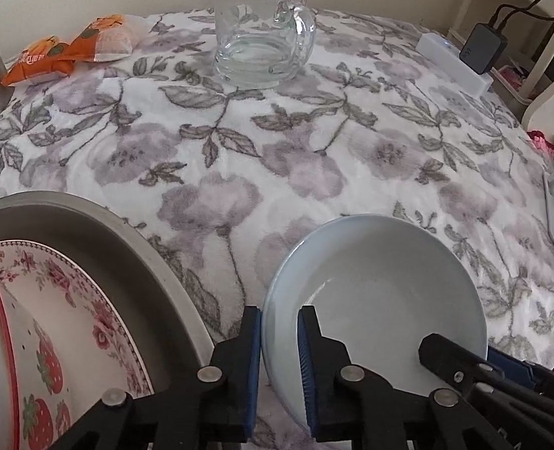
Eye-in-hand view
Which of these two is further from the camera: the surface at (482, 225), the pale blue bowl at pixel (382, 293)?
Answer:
the surface at (482, 225)
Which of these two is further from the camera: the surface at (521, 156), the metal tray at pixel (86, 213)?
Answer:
the surface at (521, 156)
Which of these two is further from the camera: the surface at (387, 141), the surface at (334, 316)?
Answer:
the surface at (387, 141)
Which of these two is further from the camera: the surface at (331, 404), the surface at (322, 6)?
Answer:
the surface at (322, 6)
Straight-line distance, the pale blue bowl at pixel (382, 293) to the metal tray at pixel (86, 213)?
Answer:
15.9 cm
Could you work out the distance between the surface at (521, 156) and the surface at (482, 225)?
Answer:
16.2 cm
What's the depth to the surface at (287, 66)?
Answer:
25.8 cm
